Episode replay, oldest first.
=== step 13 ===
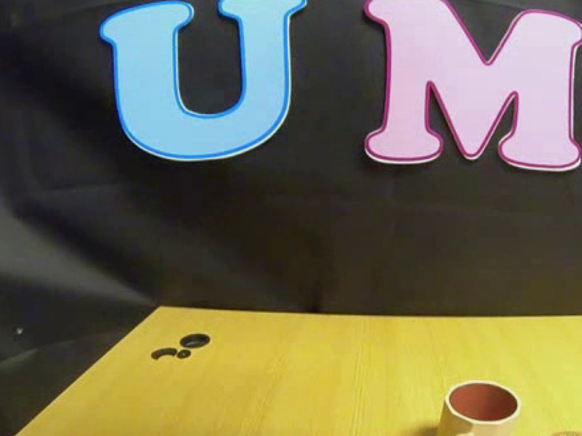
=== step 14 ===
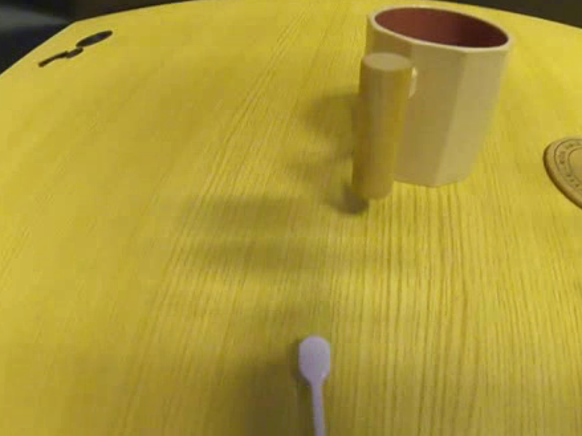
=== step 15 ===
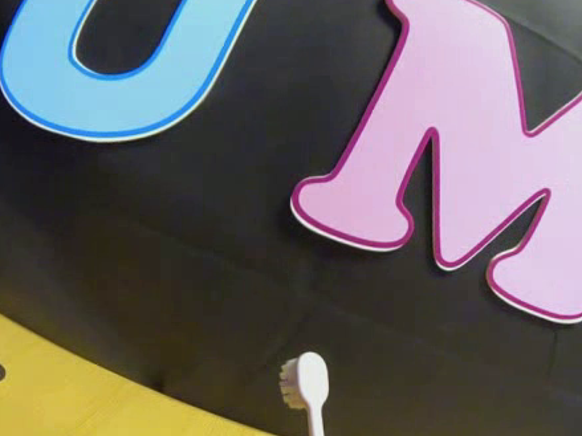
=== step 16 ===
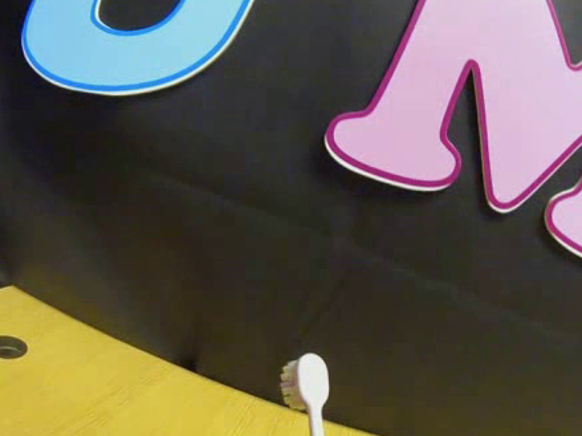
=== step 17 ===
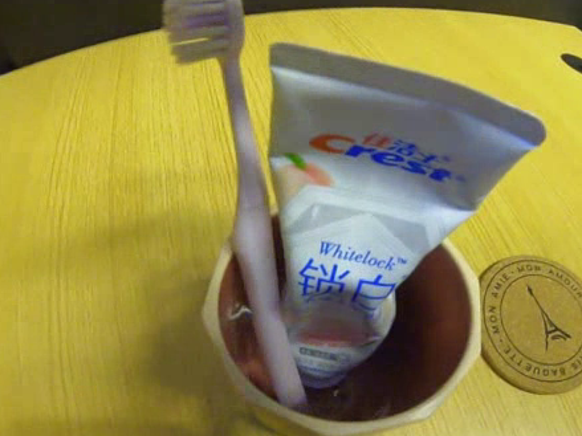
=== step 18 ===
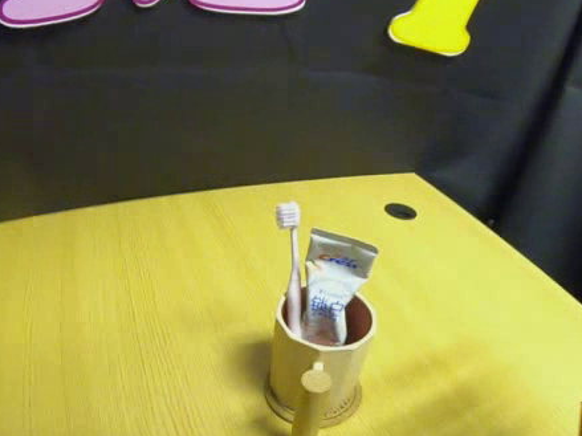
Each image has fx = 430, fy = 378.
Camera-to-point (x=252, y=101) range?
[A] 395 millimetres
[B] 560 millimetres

B

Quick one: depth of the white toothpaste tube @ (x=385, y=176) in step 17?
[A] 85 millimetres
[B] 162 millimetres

A

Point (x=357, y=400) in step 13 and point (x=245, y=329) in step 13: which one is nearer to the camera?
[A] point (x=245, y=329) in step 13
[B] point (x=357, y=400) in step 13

B

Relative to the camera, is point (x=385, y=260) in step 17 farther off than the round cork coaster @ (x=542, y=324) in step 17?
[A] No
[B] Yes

A

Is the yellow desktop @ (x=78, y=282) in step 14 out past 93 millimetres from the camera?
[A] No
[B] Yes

B

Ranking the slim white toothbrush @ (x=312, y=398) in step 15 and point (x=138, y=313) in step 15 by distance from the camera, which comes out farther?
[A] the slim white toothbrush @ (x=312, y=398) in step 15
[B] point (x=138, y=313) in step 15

B

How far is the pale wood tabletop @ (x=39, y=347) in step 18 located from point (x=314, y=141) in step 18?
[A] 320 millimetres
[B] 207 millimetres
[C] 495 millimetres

C

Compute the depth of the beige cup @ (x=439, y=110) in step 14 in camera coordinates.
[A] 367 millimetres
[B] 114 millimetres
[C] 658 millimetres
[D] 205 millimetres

D

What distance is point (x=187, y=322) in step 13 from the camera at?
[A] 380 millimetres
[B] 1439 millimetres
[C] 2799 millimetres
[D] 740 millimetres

D

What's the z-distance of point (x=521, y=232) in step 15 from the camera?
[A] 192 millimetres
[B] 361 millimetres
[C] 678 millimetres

B

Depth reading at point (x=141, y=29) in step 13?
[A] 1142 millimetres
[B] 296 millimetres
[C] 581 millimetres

C

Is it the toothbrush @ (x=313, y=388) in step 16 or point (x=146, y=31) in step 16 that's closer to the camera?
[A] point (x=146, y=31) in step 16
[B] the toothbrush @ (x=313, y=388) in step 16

B

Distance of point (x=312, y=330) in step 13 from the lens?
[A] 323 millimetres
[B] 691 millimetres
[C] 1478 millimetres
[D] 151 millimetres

B

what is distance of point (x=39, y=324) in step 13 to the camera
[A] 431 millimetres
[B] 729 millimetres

B

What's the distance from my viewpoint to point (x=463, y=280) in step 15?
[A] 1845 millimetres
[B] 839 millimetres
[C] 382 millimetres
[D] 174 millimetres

C

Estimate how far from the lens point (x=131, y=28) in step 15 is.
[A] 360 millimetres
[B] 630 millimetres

A

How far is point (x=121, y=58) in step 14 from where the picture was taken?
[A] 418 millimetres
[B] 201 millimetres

A

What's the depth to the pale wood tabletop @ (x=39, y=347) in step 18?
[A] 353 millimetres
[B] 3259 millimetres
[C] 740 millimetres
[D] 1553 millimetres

A

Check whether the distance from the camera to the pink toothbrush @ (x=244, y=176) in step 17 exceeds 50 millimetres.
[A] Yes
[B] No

A

